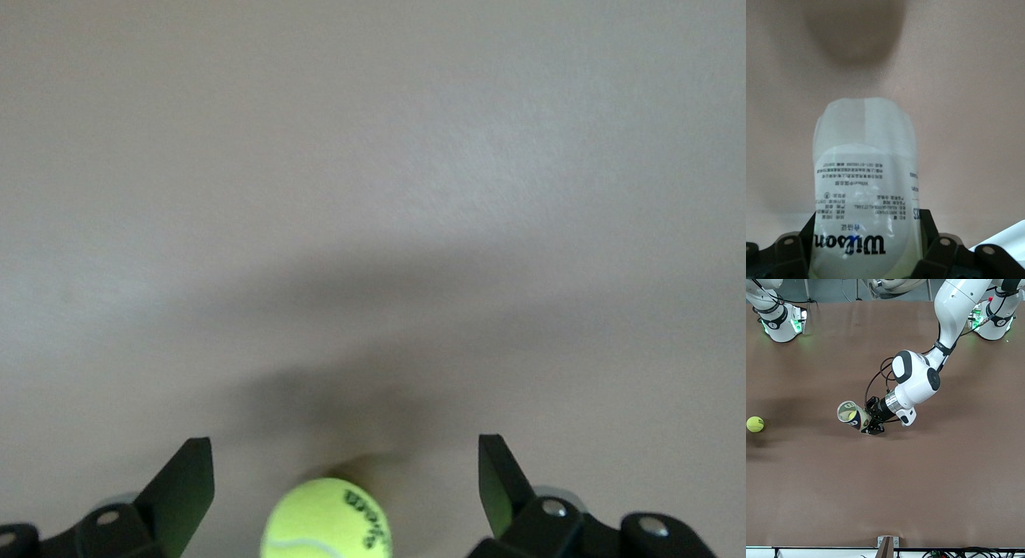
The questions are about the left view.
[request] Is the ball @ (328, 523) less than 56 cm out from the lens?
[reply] Yes
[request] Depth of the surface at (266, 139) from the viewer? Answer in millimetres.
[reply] It's 248 mm away.
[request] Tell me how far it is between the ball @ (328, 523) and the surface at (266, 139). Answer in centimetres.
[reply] Looks like 20.5 cm.
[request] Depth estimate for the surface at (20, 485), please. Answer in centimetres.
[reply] It's 29.7 cm away.
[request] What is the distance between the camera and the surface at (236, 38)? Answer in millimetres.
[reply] Close to 243 mm.
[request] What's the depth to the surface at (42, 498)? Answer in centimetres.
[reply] It's 29.6 cm away.
